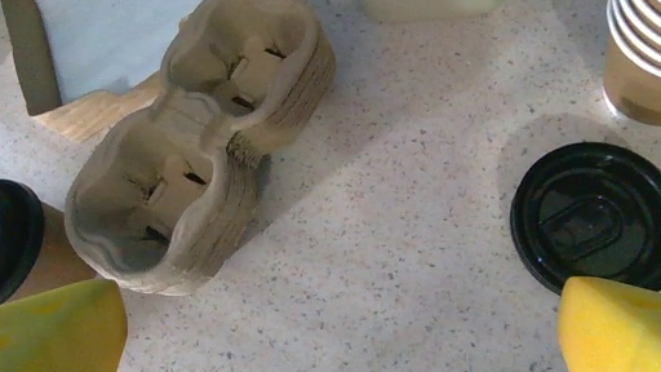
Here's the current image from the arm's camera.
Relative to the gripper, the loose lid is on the right.
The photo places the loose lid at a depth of 29.5 centimeters.
